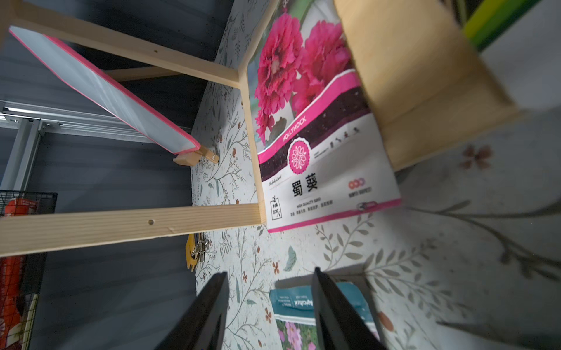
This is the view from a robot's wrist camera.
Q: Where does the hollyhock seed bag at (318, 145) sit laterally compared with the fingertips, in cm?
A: right 3.0 cm
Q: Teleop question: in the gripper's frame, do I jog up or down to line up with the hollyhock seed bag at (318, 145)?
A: up
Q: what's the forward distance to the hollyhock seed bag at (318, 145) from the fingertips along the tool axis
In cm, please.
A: 6.1 cm
